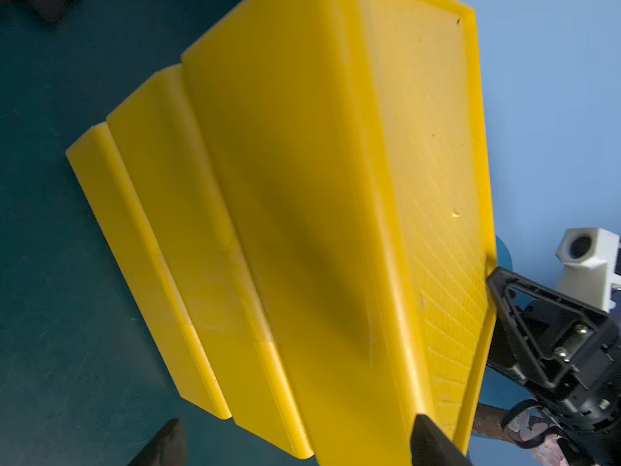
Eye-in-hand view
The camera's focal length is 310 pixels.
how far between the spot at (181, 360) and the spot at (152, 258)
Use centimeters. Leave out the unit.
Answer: 7.4
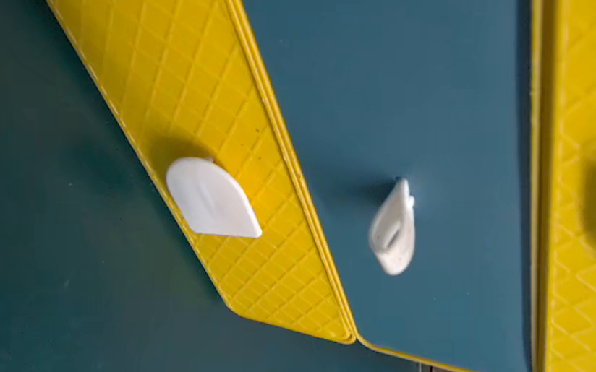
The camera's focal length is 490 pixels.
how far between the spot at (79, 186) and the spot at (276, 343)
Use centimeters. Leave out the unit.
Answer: 17.5
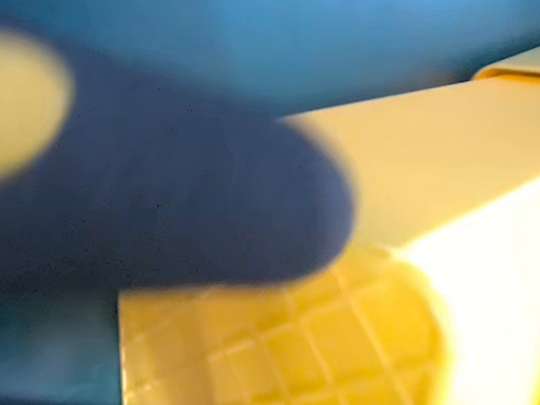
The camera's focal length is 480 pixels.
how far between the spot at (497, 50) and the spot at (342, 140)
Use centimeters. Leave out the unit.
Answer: 14.3
